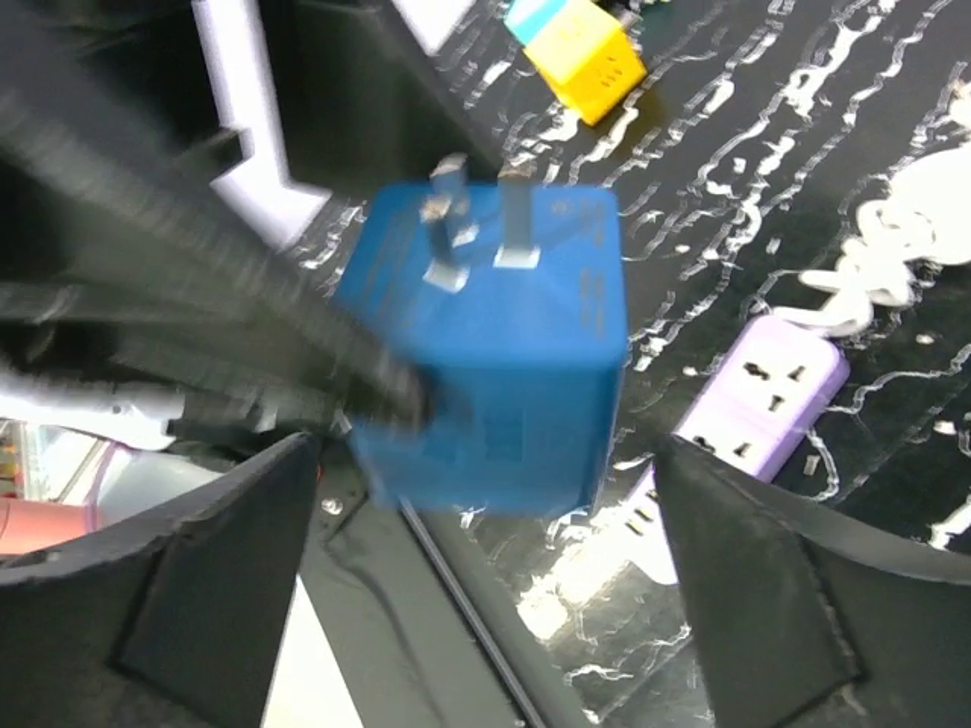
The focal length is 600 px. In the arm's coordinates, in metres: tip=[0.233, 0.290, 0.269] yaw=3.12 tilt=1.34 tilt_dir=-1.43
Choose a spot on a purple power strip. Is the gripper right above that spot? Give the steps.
Purple power strip: at (780, 375)
Going straight down, the gripper lands at: (484, 447)
Error right in the picture: about 0.048 m
Error up in the picture: about 0.082 m
Picture right, in the arm's axes = (cos(yaw), sin(yaw)) = (cos(3.12), sin(3.12)) = (-1.000, 0.022)
Picture up, in the arm's axes = (-sin(yaw), cos(yaw)) = (-0.022, -1.000)
Move = error right * picture right + error up * picture up = 0.048 * (-1.000, 0.022) + 0.082 * (-0.022, -1.000) = (-0.050, -0.081) m
Target = tip + move = (0.233, 0.290) + (-0.050, -0.081) = (0.183, 0.209) m
Distance to move = sqrt((-0.050)^2 + (-0.081)^2) = 0.095 m
Lined up (within 0.02 m)? 0.095 >= 0.02, so no
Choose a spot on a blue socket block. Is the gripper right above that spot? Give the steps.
Blue socket block: at (521, 349)
Going straight down, the gripper lands at: (484, 447)
Error right in the picture: about 0.032 m
Error up in the picture: about 0.005 m
Picture right, in the arm's axes = (cos(yaw), sin(yaw)) = (cos(3.12), sin(3.12)) = (-1.000, 0.022)
Picture up, in the arm's axes = (-sin(yaw), cos(yaw)) = (-0.022, -1.000)
Move = error right * picture right + error up * picture up = 0.032 * (-1.000, 0.022) + 0.005 * (-0.022, -1.000) = (-0.032, -0.004) m
Target = tip + move = (0.233, 0.290) + (-0.032, -0.004) = (0.201, 0.286) m
Distance to move = sqrt((-0.032)^2 + (-0.004)^2) = 0.032 m
Lined up (within 0.02 m)? 0.032 >= 0.02, so no
